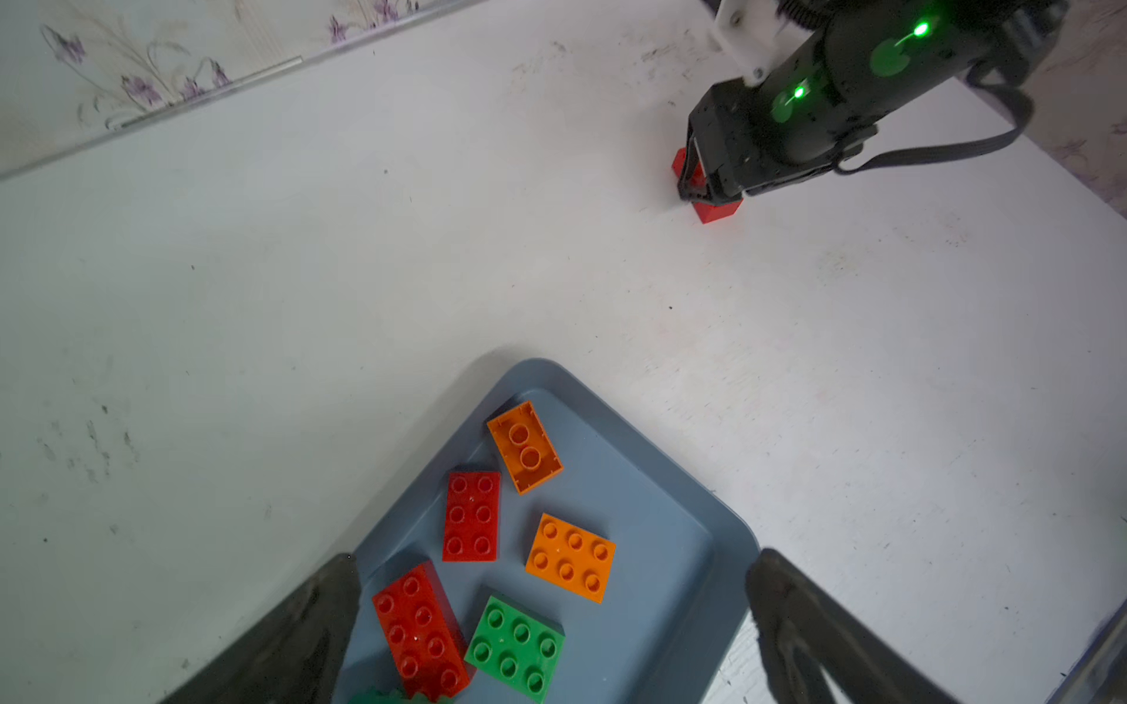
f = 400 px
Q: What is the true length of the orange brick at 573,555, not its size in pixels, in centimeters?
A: Roughly 4.8 centimeters.
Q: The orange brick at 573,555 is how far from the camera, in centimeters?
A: Roughly 23.7 centimeters.
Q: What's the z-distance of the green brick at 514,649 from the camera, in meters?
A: Roughly 0.218 meters.
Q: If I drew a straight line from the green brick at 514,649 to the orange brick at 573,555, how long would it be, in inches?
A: Roughly 2.1 inches.
